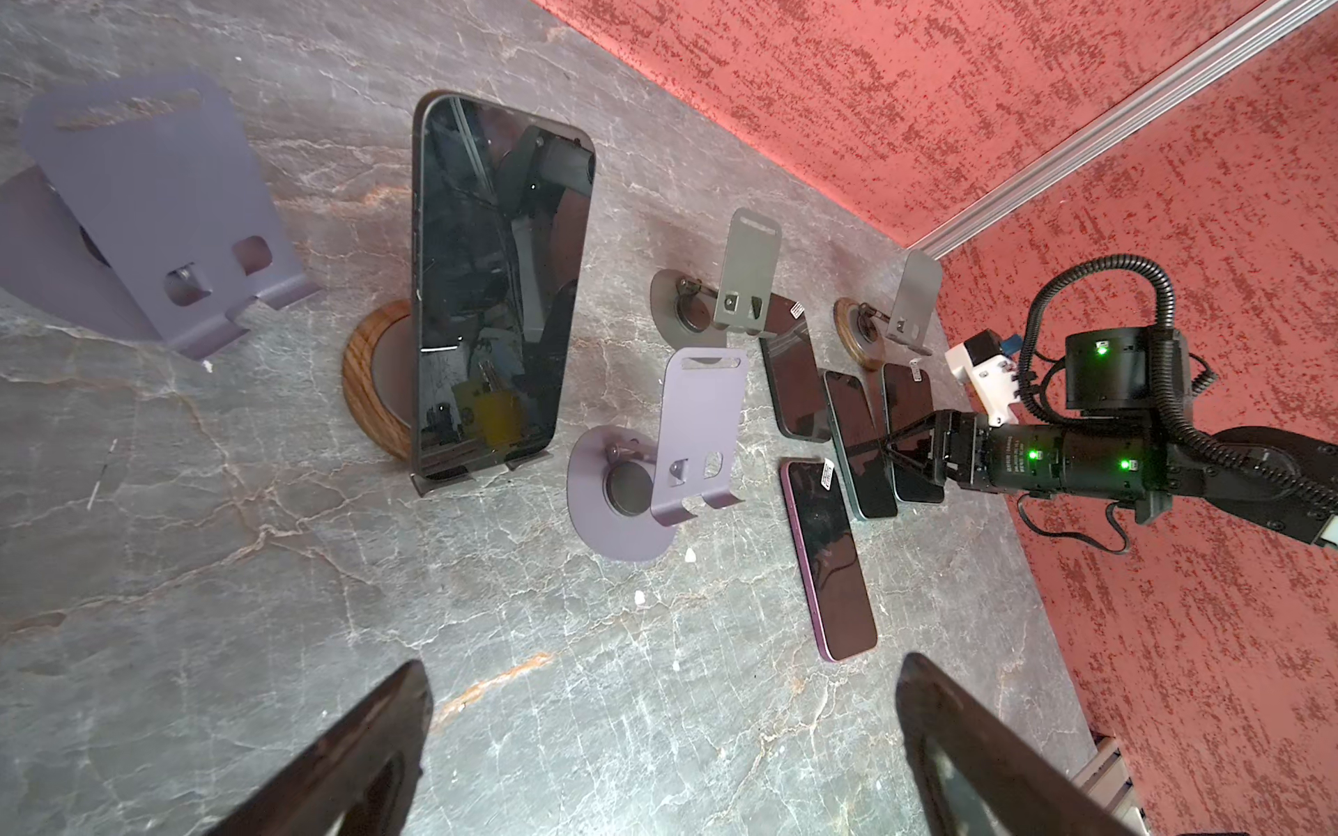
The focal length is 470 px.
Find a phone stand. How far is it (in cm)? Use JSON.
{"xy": [634, 477], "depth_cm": 30.4}
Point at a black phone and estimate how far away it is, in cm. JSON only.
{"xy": [908, 396], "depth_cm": 59.4}
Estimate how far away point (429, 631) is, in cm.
21.6
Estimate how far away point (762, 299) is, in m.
0.374
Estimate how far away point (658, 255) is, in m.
0.412
